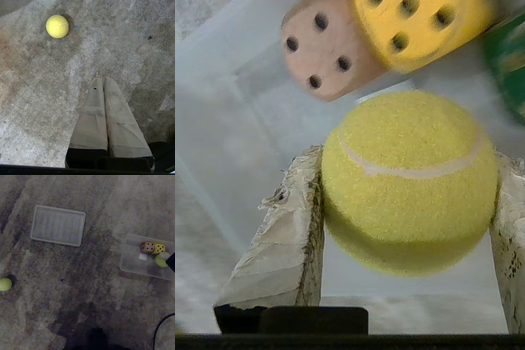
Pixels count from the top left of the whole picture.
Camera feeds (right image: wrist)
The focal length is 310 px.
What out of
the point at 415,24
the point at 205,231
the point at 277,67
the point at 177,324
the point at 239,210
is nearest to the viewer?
the point at 415,24

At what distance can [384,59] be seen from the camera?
0.169 m

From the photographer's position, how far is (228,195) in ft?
1.242

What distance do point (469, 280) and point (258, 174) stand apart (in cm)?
23.2

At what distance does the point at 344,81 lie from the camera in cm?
18.3

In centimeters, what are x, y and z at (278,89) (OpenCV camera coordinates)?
(-6.1, -7.3, 27.6)

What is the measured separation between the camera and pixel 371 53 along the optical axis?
0.559 ft

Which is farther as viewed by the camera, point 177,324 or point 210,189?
point 177,324

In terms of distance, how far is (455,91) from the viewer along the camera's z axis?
20.7cm

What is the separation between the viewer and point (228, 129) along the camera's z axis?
0.328 meters

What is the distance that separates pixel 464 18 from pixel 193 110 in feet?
0.948

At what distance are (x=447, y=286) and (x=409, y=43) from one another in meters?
0.223

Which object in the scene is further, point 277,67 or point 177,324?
point 177,324

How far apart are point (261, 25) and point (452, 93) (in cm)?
16.0

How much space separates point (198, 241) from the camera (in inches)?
18.11

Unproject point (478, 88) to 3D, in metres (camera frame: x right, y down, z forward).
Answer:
(0.084, -0.056, 0.200)

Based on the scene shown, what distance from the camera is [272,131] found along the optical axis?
0.987ft

